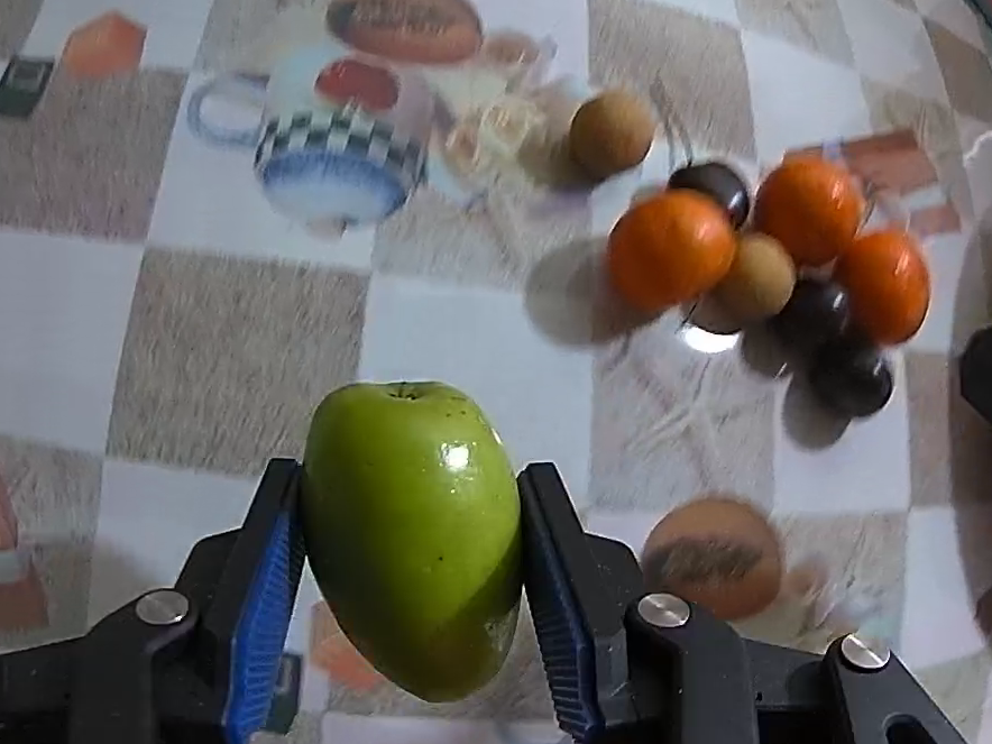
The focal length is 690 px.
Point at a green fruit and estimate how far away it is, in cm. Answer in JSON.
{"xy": [406, 501], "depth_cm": 9.5}
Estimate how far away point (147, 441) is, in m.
0.176
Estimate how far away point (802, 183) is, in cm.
18.9
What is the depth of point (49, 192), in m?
0.194
